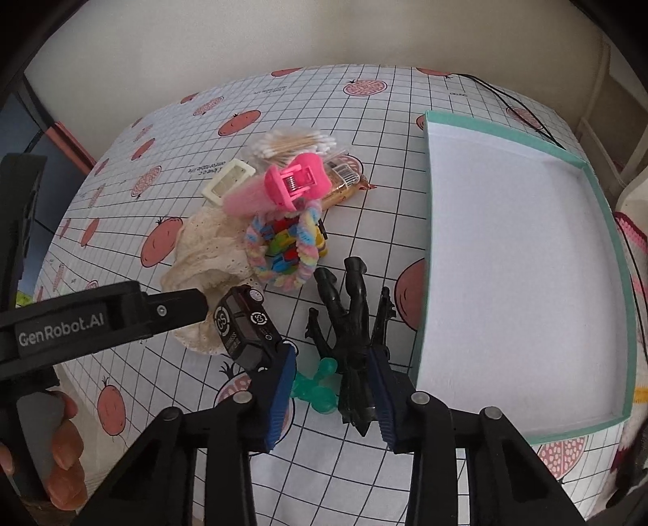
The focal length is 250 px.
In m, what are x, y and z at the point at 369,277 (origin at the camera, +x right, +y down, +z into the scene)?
(0.030, -0.005, 0.178)

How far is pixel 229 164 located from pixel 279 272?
132mm

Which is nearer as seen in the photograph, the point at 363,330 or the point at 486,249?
the point at 363,330

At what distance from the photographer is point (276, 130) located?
0.225 m

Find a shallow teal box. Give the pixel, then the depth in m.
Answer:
(526,259), 0.157 m

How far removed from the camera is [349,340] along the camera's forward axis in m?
0.143

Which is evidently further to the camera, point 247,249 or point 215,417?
point 247,249

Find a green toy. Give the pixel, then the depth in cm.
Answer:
[314,385], 14.0 cm

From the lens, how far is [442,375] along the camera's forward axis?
0.142m

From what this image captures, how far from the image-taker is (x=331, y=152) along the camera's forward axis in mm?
213

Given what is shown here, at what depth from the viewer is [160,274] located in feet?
0.702

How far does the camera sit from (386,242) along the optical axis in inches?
7.30

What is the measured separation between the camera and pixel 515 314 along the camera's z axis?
5.72 inches

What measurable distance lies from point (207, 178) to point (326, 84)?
246 mm

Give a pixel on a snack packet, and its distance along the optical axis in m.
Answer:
[344, 178], 0.185 m

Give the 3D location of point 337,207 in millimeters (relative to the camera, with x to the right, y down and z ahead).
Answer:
(8, -64, 204)

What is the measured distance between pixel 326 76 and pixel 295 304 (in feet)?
1.311

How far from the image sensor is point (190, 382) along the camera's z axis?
0.559 feet

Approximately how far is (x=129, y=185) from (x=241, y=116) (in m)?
0.231

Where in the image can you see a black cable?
(510,105)

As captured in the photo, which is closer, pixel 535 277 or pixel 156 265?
pixel 535 277
